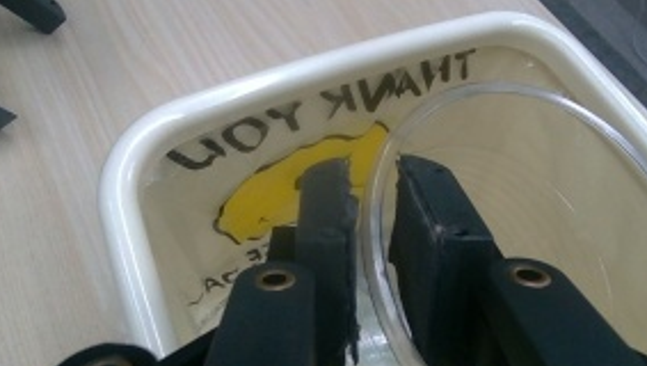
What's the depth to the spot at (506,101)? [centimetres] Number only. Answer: 18.3
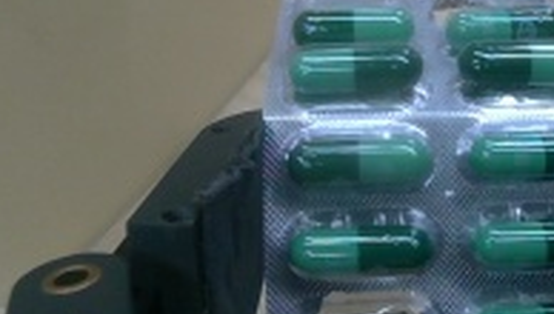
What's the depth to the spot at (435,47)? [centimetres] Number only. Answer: 9.1
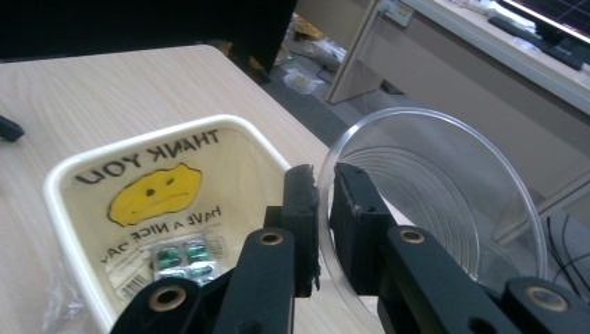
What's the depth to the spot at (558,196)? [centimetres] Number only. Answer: 125.8
